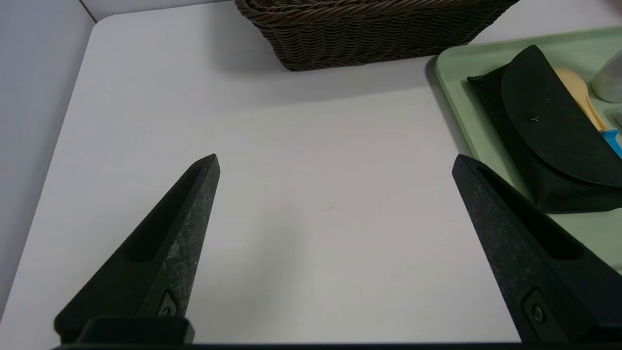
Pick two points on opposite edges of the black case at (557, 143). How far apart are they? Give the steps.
Actual size ≈ 15.9 cm
Endpoints: (512, 60), (594, 212)
Apparent size = √((594 - 512)² + (212 - 60)²) = 173 px
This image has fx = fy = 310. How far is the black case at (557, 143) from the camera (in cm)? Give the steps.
Distance from the camera = focal length · actual size / apparent size = 310 · 15.9 / 173 = 28.5 cm
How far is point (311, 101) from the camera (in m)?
0.35
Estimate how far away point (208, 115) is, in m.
0.35
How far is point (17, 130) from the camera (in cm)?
30.7
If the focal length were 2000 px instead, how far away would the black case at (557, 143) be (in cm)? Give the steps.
Distance from the camera = focal length · actual size / apparent size = 2000 · 15.9 / 173 = 183.8 cm
